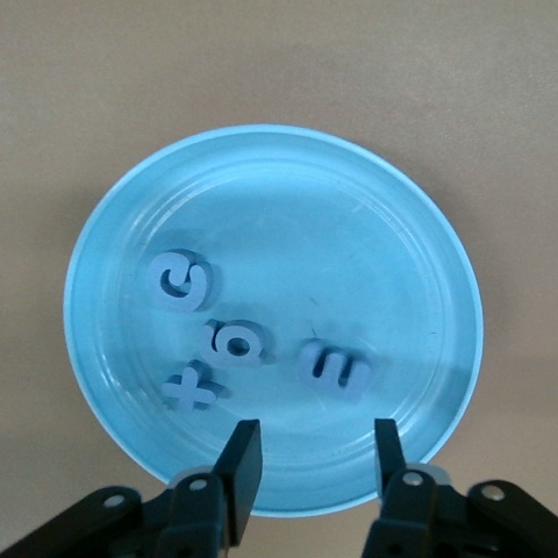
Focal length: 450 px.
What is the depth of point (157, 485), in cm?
26.4
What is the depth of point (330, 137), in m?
0.184
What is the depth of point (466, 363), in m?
0.214
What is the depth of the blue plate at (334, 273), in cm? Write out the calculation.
Physical span ≈ 19.4 cm
Edge pixels: (75, 245), (472, 389)
Span in the image = √((472 − 75)² + (389 − 245)²) = 422 px
Distance from the camera = focal length × physical span ÷ span in the image = 450 × 19.4 ÷ 422 = 20.7 cm
